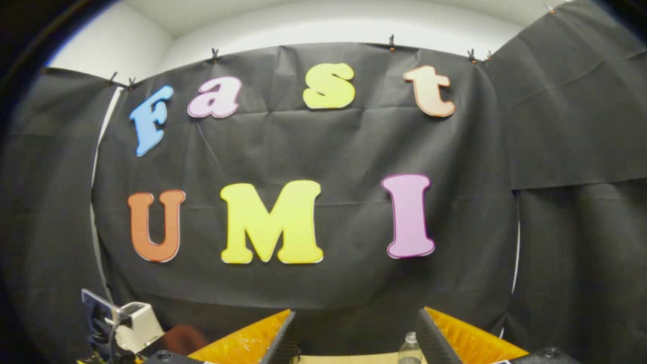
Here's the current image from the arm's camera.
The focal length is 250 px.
**Please tell me the depth of the point at [409, 194] as seen from the camera. Measure in m. A rough figure will do.**
0.69

**Give me the range from the camera to the point at [163, 170]. Measure in m. A rough figure will do.**
0.75

**From where this photo was taken, how far away is the point at [441, 141]? Measure in m. A rough figure will do.**
0.71

**Can you tell how far the point at [253, 82] is from the camera? Measure in m. A rough figure will do.**
0.82

**From the camera's point of view, which is nearer: the point at [197, 295] or the point at [475, 90]?**
point at [197, 295]

**please estimate depth for the point at [259, 289]
Measure in m. A rough figure will do.**
0.66

**distance the point at [441, 141] and the point at [475, 90]
Measure in m. A rough figure will do.**
0.34

**Distance, the point at [197, 295] to the point at [253, 82]? Measure in m. A rough figure will do.**
0.87

